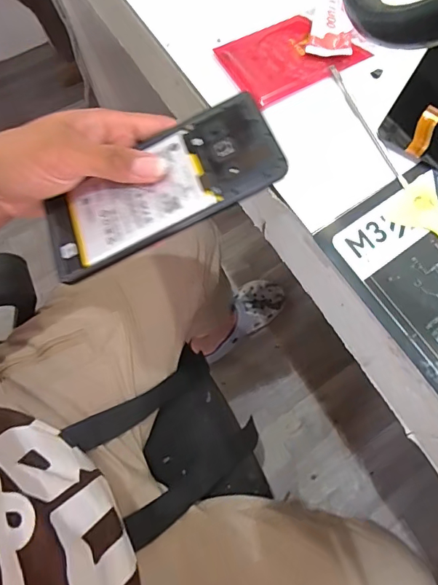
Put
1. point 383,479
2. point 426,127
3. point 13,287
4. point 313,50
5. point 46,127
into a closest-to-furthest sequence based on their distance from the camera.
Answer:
point 46,127 → point 426,127 → point 313,50 → point 13,287 → point 383,479

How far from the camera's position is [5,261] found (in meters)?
0.508

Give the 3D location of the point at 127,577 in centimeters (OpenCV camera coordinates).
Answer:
(-6.6, 20.4, 37.9)

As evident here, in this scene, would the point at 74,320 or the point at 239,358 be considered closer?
the point at 74,320

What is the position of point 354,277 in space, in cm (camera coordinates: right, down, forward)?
(11.2, -1.5, 35.6)

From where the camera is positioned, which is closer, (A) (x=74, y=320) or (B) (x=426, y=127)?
(B) (x=426, y=127)

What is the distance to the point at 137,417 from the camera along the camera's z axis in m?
0.551

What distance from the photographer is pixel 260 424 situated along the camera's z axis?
108.5cm

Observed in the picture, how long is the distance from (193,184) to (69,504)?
24.6cm

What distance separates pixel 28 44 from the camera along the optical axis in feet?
3.885

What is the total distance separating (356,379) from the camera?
3.601 ft

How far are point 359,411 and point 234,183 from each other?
941 millimetres

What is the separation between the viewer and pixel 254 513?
575 millimetres

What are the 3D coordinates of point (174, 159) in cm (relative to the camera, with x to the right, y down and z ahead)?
(-3.1, -9.2, 29.0)

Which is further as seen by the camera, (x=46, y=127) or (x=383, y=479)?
(x=383, y=479)

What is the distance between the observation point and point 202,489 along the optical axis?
1.848 feet

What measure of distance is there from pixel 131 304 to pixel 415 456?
83.4 cm

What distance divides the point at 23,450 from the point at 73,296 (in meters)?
0.221

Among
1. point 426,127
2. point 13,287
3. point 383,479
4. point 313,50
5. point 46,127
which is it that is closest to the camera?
point 46,127

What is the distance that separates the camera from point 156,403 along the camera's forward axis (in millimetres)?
578

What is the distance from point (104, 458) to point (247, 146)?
377mm

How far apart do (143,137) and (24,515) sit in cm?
24.4

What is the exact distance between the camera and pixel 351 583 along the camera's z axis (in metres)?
0.509
